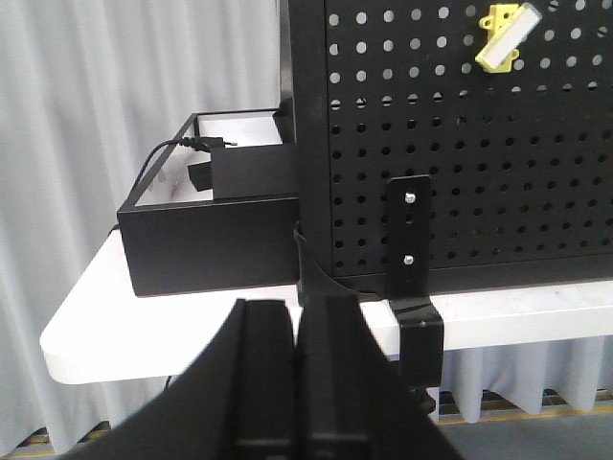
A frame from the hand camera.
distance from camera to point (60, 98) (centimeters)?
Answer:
98.9 cm
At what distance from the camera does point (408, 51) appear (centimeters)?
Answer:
28.4 cm
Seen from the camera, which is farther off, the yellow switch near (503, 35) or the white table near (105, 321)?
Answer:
the white table
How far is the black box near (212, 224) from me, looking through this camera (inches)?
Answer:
13.8 in
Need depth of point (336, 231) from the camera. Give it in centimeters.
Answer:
32.4 cm
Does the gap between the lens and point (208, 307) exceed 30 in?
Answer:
no
